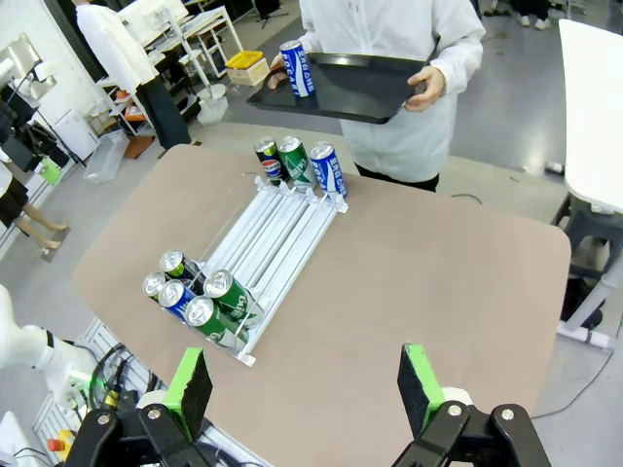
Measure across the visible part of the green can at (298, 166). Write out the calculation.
True size ≈ 12.1 cm
Opposite edges: (286, 137), (307, 187)
Size in the image = sqrt((307 - 286)^2 + (187 - 137)^2) = 54 px
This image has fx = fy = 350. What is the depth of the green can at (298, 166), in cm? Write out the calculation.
Distance from the camera = focal length * true size / size in the image = 350 * 12.1 / 54 = 78.4 cm
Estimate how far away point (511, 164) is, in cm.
179.4
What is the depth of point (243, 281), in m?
0.702
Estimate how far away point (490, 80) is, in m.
2.296
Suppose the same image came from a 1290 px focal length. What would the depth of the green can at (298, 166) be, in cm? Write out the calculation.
Distance from the camera = focal length * true size / size in the image = 1290 * 12.1 / 54 = 289.1 cm
